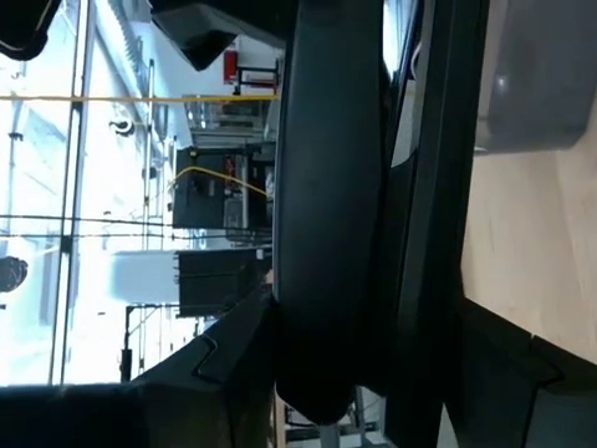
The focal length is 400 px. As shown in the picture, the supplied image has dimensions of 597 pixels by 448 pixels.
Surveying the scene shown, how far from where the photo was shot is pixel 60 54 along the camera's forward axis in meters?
3.414

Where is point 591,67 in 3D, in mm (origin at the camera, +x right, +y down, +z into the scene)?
(205, -109, 273)

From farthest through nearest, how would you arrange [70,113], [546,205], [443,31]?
[70,113] → [546,205] → [443,31]

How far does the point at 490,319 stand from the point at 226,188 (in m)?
3.116

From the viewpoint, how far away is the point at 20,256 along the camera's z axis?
3.168m

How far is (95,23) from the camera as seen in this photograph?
3640mm

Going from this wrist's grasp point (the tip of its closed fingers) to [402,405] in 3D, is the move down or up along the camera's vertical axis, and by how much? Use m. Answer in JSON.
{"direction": "down", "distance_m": 0.018}

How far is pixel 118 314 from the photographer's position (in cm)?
326.6

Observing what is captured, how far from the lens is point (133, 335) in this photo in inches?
126.03

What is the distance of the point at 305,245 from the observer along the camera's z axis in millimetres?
95

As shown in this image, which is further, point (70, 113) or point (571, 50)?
point (70, 113)

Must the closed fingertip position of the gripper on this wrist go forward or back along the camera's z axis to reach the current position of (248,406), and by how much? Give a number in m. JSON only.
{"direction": "back", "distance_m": 0.037}

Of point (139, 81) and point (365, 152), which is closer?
point (365, 152)

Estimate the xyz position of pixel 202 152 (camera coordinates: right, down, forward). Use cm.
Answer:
(-73.8, -55.0, 313.5)

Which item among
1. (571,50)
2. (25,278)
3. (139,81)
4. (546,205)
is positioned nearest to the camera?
(571,50)

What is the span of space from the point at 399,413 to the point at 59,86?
4020 millimetres

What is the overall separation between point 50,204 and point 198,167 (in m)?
1.274

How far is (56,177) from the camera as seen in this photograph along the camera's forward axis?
3.342 metres

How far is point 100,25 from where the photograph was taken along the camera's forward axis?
12.290 feet

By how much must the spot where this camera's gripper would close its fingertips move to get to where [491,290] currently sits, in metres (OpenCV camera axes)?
(0.186, 0.048, 0.297)

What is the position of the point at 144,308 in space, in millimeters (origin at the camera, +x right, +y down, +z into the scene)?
(-1221, 670, 3241)

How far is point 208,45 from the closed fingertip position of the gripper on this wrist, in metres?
0.124

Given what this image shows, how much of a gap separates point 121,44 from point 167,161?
46.16 inches

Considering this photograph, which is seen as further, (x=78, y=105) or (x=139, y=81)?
(x=139, y=81)

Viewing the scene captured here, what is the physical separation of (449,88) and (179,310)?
306.3 centimetres

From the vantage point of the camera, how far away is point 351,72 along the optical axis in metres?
0.092

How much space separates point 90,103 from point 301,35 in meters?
4.010
